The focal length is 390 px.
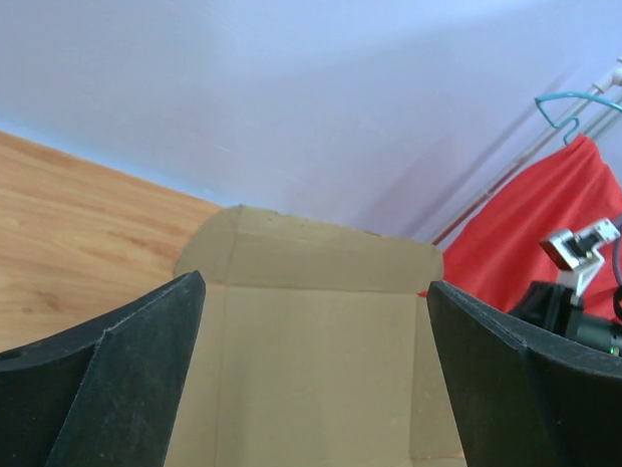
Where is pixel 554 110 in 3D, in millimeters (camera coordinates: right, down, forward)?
(484, -243, 766)

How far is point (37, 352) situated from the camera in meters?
0.077

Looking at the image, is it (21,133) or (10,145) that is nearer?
(10,145)

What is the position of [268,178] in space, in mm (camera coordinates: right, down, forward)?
(-72, -93, 662)

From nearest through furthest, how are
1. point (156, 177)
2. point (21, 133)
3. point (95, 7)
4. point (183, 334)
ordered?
point (183, 334) → point (95, 7) → point (21, 133) → point (156, 177)

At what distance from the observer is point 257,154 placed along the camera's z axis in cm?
62.4

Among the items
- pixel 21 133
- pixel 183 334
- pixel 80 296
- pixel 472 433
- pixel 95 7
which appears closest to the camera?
pixel 472 433

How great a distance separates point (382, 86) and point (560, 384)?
2.011 ft

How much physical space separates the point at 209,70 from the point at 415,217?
54.3cm

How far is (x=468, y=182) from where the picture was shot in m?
0.852

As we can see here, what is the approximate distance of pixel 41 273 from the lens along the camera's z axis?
14.20 inches

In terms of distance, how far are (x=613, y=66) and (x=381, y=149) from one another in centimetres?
46.8

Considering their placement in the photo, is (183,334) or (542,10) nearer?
(183,334)

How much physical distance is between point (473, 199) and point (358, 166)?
302 millimetres

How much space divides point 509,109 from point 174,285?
2.604 feet

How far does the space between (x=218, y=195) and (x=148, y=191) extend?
0.123m

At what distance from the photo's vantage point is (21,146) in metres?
0.464

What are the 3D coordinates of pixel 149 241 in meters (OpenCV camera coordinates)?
(-0.197, 0.010, 0.480)

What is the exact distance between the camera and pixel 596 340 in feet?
1.229

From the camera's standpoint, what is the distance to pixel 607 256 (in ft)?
2.025

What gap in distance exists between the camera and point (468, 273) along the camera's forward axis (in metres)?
0.668

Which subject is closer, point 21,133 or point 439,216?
point 21,133

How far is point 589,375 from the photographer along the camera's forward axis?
0.061 m
